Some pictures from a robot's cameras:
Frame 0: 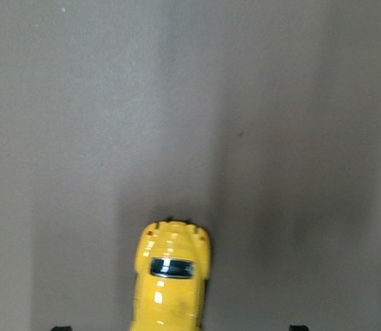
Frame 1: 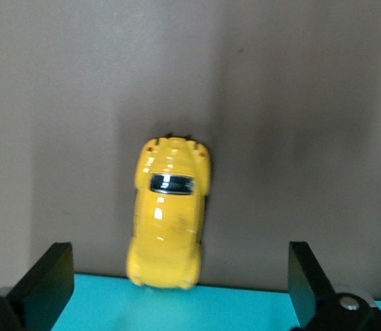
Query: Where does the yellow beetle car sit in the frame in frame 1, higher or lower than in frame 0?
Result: higher
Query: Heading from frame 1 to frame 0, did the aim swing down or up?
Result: up
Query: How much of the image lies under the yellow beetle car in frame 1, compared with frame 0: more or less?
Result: more
